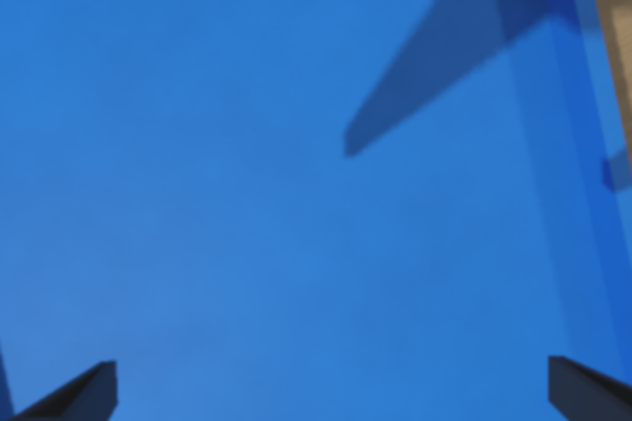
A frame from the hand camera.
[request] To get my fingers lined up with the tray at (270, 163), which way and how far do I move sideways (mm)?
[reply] Left 14 mm
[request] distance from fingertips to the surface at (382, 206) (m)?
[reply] Roughly 0.097 m
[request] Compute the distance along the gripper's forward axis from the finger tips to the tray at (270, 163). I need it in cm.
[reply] Roughly 9.2 cm
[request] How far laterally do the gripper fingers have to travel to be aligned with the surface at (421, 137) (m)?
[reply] Right 0.044 m
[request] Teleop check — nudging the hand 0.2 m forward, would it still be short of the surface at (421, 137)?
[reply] No
